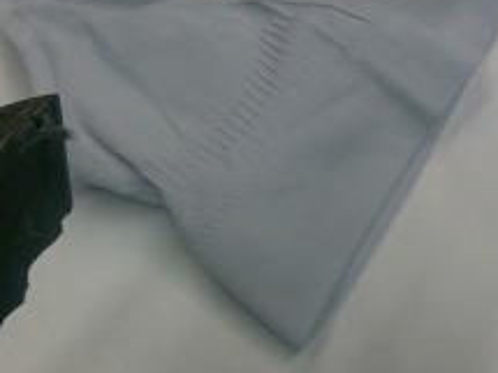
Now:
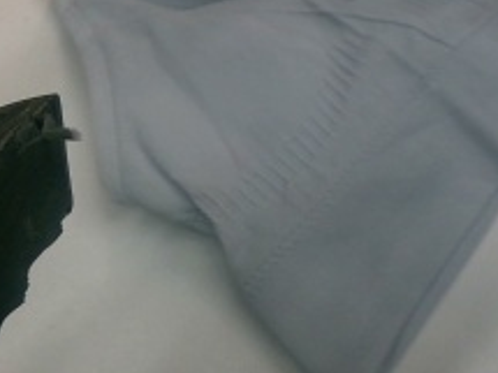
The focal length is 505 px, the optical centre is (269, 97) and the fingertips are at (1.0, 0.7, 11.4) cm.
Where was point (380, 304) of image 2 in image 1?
[321, 249]
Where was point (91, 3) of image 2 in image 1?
[32, 11]
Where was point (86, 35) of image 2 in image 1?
[27, 38]
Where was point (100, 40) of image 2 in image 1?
[42, 42]
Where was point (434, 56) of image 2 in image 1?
[354, 30]
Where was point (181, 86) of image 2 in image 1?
[123, 76]
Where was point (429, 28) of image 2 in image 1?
[348, 8]
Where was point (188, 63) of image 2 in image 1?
[129, 55]
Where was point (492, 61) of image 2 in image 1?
[407, 35]
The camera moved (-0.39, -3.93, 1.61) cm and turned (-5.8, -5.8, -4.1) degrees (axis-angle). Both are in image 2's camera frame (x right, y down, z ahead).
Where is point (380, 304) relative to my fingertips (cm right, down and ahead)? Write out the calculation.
Same point in image 1: (321, 249)
Lens distortion: small
With the camera's turn undone = (321, 249) rotated by (5.8, 5.8, 4.1) degrees = (362, 202)
Disparity in y = 202 - 304 = -102 px
Pixels from centre = 202 - 97 = 105 px
Depth = (focal length * move down - pixels from centre * move ahead) / disparity = (505 * (-3.93) - 105 * 1.61) / (-102) = (-1984.65 - 169.05) / (-102) = -2153.7 / (-102) = 21.1 cm
Right of the camera = (x - centre x) * depth / focal length = (380 - 269) * 21.1 / 505 = 4.6 cm
Down from the camera = (y - centre y) * depth / focal length = (304 - 97) * 21.1 / 505 = 8.6 cm
Offset = (right, down, depth) - fingertips = (4.6, 8.6, 21.1) - (1.0, 0.7, 11.4) = (3.6, 7.9, 9.7) cm
Between the fingers? no
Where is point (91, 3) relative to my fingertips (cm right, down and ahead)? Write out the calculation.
Same point in image 1: (32, 11)
Lens distortion: small
With the camera's turn undone = (32, 11) rotated by (5.8, 5.8, 4.1) degrees = (95, -53)
Disparity in y = -53 - 3 = -56 px
Pixels from centre = -53 - 97 = -150 px
Depth = (focal length * move down - pixels from centre * move ahead) / disparity = (505 * (-3.93) - (-150) * 1.61) / (-56) = (-1984.65 - (-241.5)) / (-56) = -1743.15 / (-56) = 31.1 cm
Right of the camera = (x - centre x) * depth / focal length = (91 - 269) * 31.1 / 505 = -11.0 cm
Down from the camera = (y - centre y) * depth / focal length = (3 - 97) * 31.1 / 505 = -5.8 cm
Offset = (right, down, depth) - fingertips = (-11.0, -5.8, 31.1) - (1.0, 0.7, 11.4) = (-12.0, -6.5, 19.7) cm
Between the fingers? no
